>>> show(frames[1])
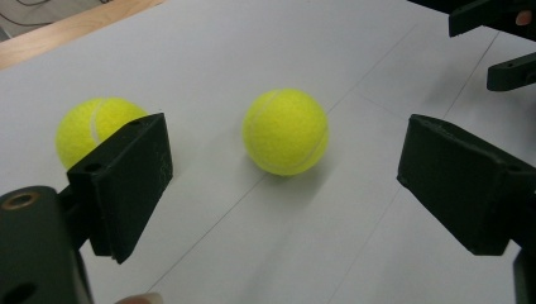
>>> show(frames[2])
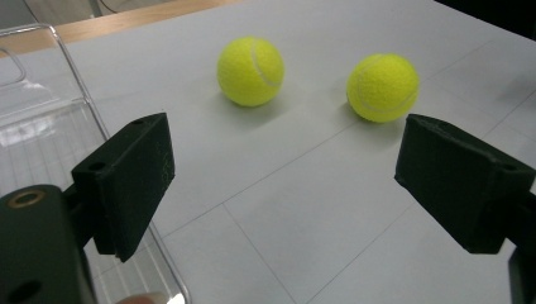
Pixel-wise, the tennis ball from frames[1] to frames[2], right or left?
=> right
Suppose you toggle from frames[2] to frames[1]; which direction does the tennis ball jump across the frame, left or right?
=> left
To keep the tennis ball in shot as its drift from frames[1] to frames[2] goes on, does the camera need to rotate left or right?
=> right
